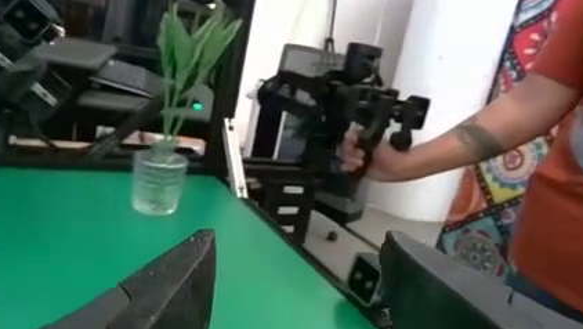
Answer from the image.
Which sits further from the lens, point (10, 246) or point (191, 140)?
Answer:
point (191, 140)
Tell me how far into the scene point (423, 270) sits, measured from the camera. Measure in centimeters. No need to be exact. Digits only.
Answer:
8
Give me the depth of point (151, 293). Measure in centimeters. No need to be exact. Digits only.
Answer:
7
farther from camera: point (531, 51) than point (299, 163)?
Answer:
yes
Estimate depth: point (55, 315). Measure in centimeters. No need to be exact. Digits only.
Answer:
37
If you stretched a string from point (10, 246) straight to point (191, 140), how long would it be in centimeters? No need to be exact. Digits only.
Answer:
49
